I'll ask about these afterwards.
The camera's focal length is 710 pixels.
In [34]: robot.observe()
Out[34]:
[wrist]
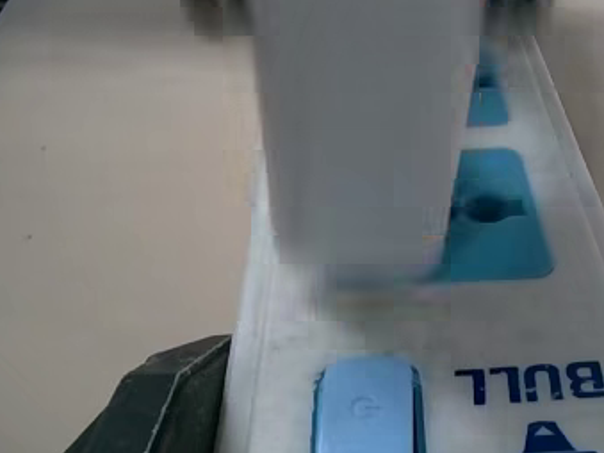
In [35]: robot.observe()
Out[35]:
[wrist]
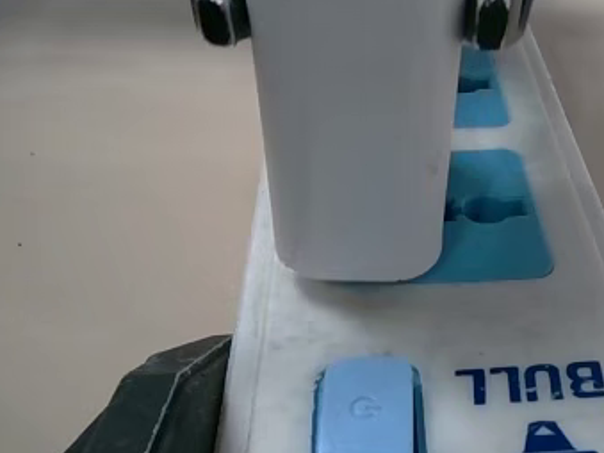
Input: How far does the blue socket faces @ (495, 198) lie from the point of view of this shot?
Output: Its depth is about 10.6cm.
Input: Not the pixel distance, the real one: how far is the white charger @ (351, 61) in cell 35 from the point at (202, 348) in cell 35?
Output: The distance is about 3.9cm.
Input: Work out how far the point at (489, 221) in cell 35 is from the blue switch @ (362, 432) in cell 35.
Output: The distance is about 4.8cm.
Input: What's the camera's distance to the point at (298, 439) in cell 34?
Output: I'd say 7.7cm.
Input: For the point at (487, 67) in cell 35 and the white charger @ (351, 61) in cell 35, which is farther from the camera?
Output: the point at (487, 67) in cell 35
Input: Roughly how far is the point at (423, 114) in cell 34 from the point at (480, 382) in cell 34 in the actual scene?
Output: They're about 3.1cm apart.
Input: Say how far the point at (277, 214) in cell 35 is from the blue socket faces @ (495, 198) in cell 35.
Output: Straight line: 3.7cm.
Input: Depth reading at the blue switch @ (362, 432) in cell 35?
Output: I'd estimate 7.3cm.
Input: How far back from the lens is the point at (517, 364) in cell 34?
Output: It's 8.1cm away.
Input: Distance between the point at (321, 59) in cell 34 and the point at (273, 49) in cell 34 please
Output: That's roughly 0.5cm.
